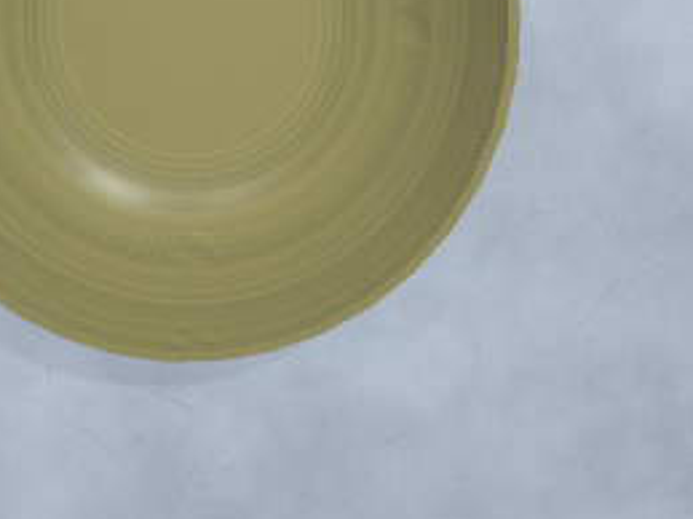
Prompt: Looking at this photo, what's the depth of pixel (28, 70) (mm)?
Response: about 412 millimetres

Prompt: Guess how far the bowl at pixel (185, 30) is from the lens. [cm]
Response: about 41.3 centimetres

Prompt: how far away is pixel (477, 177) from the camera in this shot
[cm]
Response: about 38.7 centimetres

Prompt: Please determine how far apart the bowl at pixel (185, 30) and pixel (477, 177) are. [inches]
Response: about 3.9 inches

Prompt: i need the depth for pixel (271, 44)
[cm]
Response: about 41.6 centimetres

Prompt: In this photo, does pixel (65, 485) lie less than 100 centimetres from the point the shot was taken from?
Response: yes

